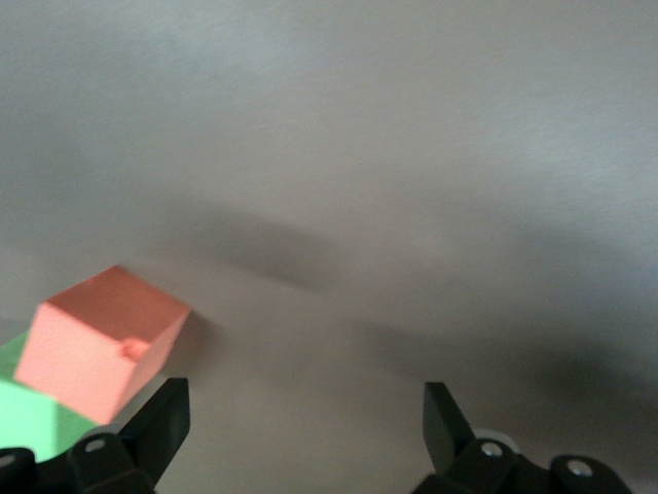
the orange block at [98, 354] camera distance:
21.9 centimetres.
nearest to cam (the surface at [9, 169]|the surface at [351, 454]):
The surface at [9, 169].
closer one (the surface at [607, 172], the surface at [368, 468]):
The surface at [607, 172].
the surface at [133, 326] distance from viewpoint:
23.3 centimetres.
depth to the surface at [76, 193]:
25.7 centimetres.
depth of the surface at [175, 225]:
25.8 centimetres.
